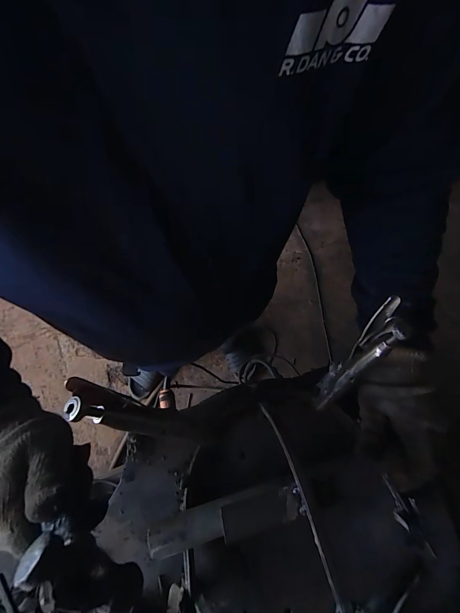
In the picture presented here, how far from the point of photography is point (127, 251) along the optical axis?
0.21 meters

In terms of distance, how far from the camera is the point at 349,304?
1253 mm

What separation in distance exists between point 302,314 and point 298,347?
0.485 feet

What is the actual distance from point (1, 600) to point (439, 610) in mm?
672

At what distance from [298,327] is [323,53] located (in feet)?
3.83

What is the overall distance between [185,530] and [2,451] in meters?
0.18

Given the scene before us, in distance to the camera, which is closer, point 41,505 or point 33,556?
point 33,556

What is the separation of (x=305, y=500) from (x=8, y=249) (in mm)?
283

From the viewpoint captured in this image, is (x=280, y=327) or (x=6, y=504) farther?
(x=280, y=327)

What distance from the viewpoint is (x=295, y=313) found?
1.29 metres

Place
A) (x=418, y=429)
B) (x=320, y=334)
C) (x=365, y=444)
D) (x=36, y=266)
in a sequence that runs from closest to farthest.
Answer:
(x=36, y=266) < (x=418, y=429) < (x=365, y=444) < (x=320, y=334)

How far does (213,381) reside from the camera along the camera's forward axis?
118.9cm

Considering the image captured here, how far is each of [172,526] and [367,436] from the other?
8.87 inches

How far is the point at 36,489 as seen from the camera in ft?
0.71

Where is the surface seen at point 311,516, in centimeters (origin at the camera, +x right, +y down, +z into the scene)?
(6.9, 17.6, 25.2)

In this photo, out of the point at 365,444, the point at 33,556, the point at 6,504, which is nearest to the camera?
the point at 33,556

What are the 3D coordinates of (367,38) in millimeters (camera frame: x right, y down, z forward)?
(67, -128, 151)

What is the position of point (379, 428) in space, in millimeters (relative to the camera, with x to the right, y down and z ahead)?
(166, 135, 332)

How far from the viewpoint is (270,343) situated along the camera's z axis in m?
1.25

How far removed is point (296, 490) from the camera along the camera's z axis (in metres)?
0.27

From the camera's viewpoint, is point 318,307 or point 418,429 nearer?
point 418,429

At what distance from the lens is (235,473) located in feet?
1.17

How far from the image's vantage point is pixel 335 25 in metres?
0.14
